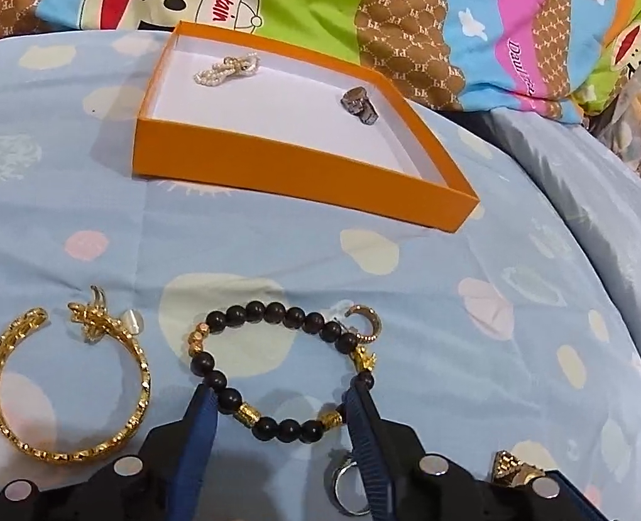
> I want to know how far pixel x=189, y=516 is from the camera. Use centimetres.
6.8 cm
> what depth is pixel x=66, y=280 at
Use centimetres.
12.6 cm
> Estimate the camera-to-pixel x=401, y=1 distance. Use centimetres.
44.2 cm
